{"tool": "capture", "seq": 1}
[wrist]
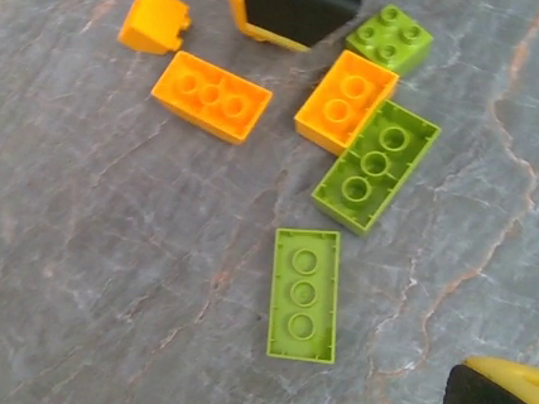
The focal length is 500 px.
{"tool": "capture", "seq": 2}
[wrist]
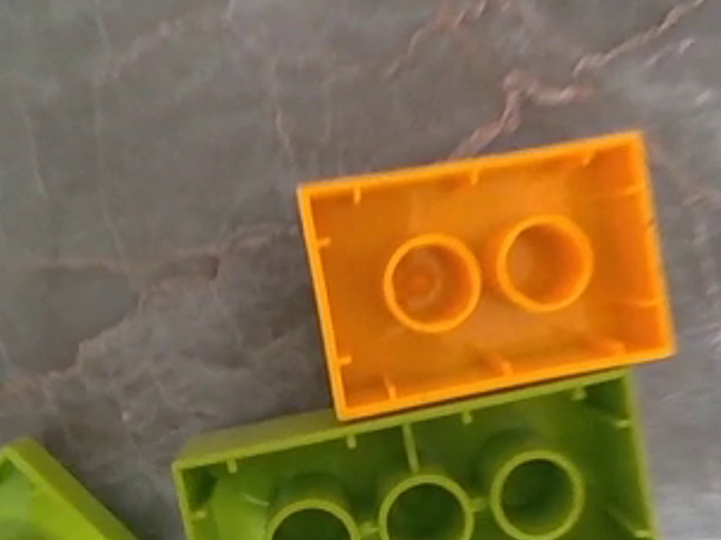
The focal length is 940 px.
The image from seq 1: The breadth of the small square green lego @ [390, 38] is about 0.04 m.
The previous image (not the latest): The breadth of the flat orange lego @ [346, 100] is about 0.03 m.
